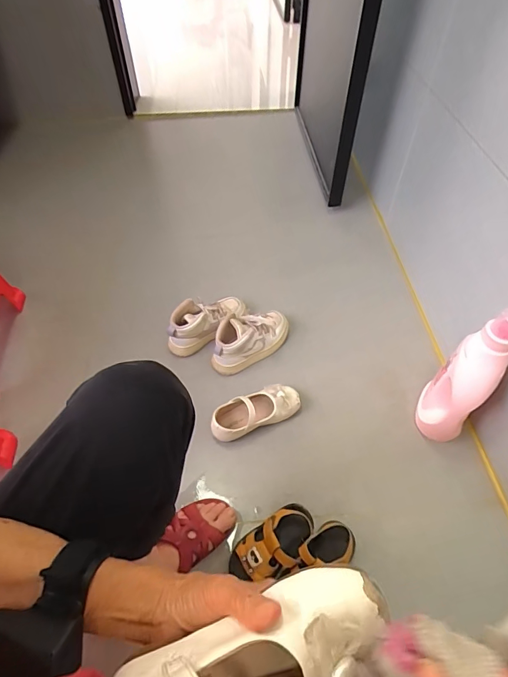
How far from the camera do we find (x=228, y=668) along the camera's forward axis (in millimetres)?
262

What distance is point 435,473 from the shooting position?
0.753 meters

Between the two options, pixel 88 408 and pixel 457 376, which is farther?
pixel 457 376

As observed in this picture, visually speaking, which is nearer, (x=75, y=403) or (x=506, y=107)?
(x=75, y=403)

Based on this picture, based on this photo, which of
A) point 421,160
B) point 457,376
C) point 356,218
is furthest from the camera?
point 356,218

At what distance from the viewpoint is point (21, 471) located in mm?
350

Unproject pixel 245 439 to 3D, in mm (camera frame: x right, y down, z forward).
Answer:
(-17, 198, 783)

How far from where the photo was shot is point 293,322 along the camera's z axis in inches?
37.51

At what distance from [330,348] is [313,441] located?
8.66 inches

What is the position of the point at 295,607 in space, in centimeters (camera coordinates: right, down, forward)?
(2.5, 16.0, 23.7)

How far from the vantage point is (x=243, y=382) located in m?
0.852

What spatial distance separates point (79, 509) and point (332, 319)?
0.701 meters

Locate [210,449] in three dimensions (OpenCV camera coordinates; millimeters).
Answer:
(-84, 216, 775)

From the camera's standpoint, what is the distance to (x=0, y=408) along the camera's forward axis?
800 mm

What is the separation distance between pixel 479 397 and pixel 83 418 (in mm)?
589

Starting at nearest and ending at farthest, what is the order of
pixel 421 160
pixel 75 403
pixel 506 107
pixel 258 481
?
pixel 75 403
pixel 258 481
pixel 506 107
pixel 421 160

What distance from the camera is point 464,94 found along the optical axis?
85.1cm

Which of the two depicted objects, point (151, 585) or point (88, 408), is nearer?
point (151, 585)

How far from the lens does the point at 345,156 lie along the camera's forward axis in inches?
43.87

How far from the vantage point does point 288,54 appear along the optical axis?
89.85 inches

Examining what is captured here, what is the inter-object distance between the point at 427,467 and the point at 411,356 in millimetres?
250

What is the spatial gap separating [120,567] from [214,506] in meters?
0.397

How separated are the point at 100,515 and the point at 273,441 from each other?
0.456 meters
